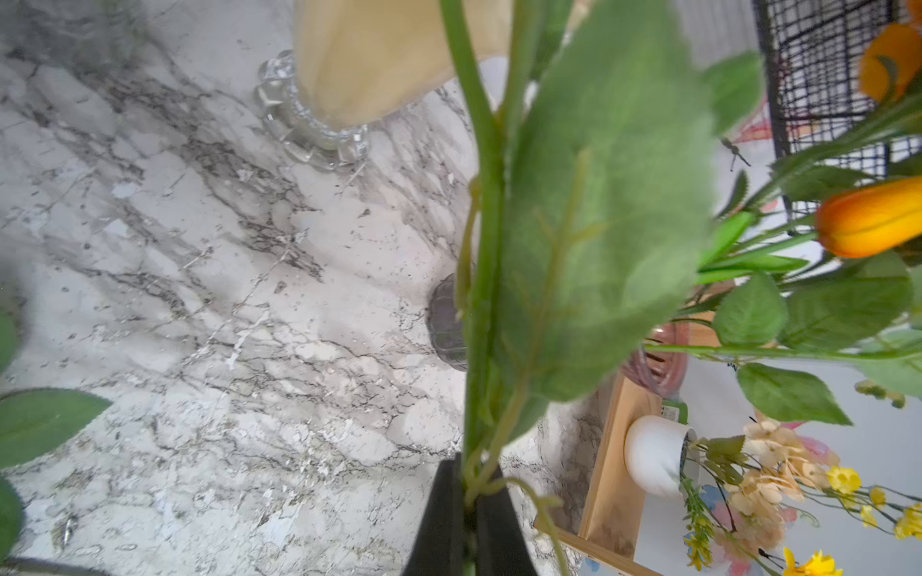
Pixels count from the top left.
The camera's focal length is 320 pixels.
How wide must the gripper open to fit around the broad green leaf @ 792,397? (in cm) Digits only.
2.8
